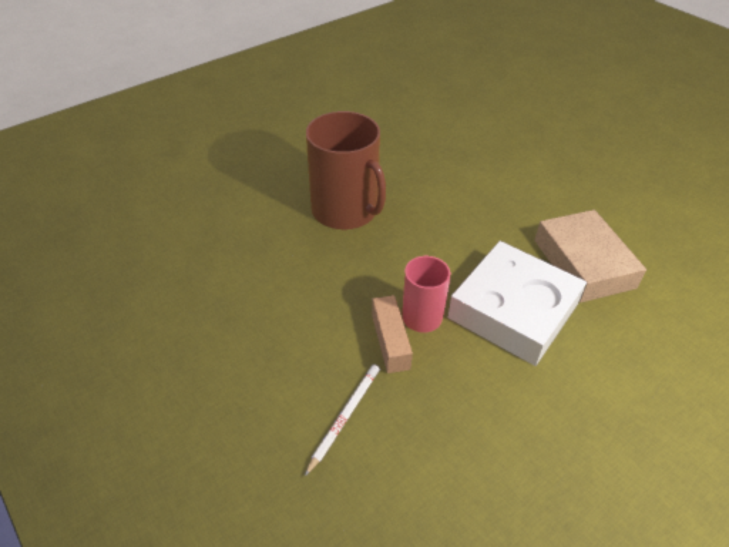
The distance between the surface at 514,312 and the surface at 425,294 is 10.1 centimeters.
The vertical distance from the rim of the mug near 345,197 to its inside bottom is 11.4 centimeters.
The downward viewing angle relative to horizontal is 46 degrees.
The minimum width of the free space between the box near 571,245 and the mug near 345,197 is 19.3 centimeters.
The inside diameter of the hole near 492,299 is 2.6 centimeters.
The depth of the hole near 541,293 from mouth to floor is 0.9 centimeters.
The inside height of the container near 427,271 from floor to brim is 6.7 centimeters.
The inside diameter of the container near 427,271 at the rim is 4.3 centimeters.
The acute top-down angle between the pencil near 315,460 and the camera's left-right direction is 61 degrees.
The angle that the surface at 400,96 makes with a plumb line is 90 degrees.
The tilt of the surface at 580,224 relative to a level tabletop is 0 degrees.
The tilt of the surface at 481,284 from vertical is 88 degrees.
